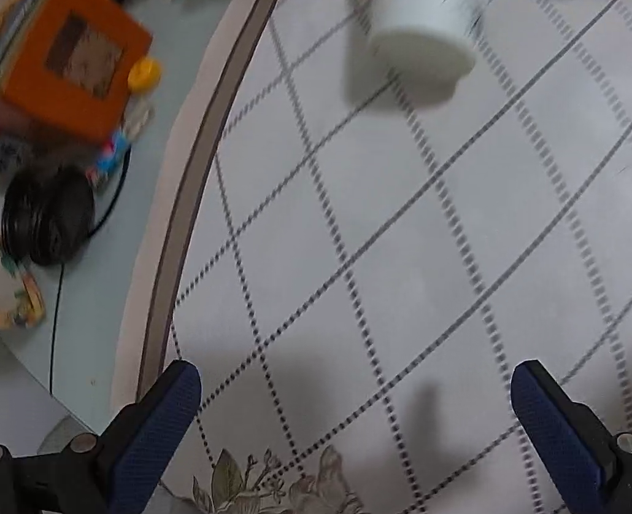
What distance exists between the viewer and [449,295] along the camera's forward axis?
16.7 cm

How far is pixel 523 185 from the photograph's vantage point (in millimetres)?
160

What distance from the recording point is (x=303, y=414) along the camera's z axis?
0.601 feet

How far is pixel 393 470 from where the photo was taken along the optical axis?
0.535 ft

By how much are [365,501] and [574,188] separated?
19.1 centimetres

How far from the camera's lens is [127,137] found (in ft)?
0.85

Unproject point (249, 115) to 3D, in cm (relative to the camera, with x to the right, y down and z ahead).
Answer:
(-4.3, -8.7, 22.0)

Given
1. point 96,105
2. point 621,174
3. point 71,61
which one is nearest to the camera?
point 621,174

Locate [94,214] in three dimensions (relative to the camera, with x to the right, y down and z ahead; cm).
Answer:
(-18.1, -3.3, 26.7)

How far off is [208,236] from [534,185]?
0.18 meters

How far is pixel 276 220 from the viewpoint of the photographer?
0.20 m

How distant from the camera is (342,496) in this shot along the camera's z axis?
0.558 ft

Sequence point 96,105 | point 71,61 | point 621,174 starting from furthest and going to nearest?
1. point 96,105
2. point 71,61
3. point 621,174

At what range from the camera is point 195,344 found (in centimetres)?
21.2

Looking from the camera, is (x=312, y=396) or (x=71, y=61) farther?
(x=71, y=61)

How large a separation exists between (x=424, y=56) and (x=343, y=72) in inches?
2.33

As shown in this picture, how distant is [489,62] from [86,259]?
0.32 metres

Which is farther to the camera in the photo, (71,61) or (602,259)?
(71,61)

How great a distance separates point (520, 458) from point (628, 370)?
2.69 inches

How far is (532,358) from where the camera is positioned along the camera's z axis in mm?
149

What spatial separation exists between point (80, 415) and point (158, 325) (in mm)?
137

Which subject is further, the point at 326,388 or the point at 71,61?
the point at 71,61

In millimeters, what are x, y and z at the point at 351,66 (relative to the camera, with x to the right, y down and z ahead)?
(19, -112, 201)
